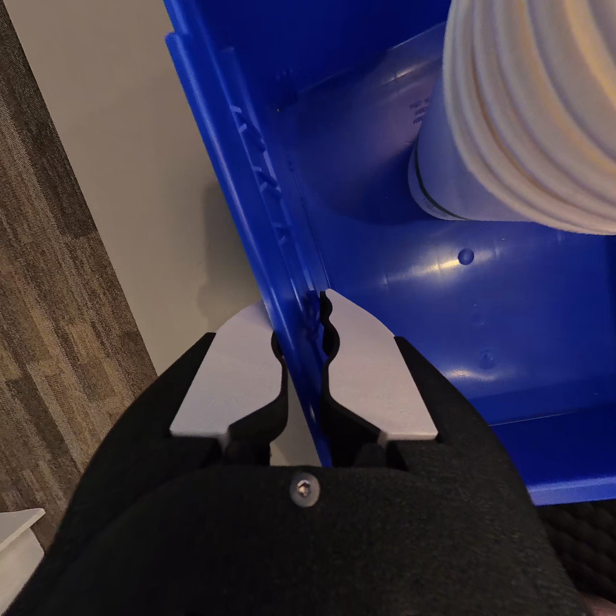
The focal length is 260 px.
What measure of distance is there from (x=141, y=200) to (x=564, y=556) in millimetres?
413

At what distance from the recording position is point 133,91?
0.587 feet

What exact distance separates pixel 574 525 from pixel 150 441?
0.287 meters

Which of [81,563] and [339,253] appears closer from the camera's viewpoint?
[81,563]

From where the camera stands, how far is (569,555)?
0.190m

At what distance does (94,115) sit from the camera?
0.186 m

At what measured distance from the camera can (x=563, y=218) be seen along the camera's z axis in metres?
0.068

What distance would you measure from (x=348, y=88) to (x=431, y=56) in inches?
1.87

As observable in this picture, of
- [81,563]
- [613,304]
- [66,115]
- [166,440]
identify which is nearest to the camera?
[81,563]

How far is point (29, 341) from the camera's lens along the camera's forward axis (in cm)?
119.6

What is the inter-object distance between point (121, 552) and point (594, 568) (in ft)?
1.051

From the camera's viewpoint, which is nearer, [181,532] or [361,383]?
[181,532]

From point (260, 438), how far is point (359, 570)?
0.122 feet

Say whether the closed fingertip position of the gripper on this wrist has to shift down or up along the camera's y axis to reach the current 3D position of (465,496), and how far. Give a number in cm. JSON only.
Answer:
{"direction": "down", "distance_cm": 4.6}

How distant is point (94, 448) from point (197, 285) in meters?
1.626

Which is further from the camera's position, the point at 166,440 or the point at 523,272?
the point at 523,272

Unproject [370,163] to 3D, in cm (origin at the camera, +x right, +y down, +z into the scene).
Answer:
(4.0, -9.3, 16.7)

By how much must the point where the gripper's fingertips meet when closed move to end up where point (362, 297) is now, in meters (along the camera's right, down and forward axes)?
(0.040, 0.000, 0.044)

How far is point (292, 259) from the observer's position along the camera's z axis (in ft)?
0.414

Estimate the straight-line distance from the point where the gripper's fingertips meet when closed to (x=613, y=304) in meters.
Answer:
0.200

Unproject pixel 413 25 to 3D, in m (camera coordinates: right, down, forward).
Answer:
(0.057, -0.151, 0.138)

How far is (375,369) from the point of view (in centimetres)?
8.2

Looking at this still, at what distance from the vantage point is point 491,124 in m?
0.062

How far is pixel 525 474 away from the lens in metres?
0.162

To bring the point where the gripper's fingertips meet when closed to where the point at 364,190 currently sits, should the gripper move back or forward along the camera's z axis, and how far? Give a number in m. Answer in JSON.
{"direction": "forward", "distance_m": 0.027}

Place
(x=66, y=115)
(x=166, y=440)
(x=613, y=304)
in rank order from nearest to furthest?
(x=166, y=440) → (x=613, y=304) → (x=66, y=115)

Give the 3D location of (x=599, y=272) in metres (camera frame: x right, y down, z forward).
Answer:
(0.185, -0.022, 0.164)
